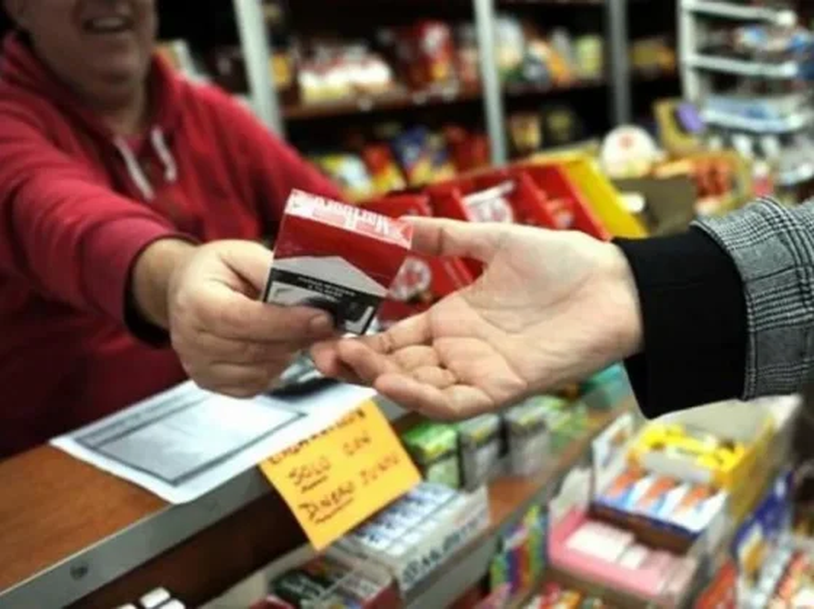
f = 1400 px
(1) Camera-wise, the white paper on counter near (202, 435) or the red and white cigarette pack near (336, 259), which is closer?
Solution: The red and white cigarette pack
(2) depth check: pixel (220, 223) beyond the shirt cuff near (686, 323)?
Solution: Yep
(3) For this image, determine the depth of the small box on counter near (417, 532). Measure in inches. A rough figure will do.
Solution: 36 in
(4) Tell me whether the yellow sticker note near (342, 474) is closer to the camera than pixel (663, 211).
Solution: Yep
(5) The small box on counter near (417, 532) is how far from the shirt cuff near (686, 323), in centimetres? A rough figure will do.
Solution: 24 cm
